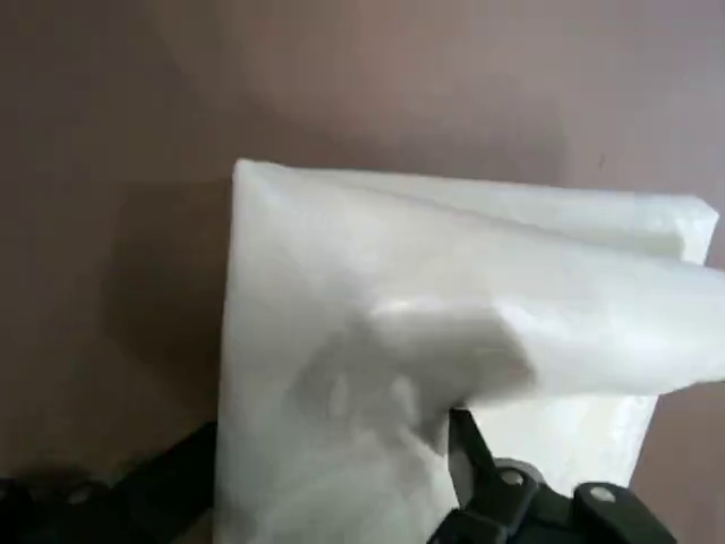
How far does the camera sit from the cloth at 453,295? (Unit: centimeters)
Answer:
~12.6 centimetres.
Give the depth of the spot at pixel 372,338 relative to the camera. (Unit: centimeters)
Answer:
~12.4 centimetres.
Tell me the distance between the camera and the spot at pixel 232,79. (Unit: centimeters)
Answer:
~12.7 centimetres.
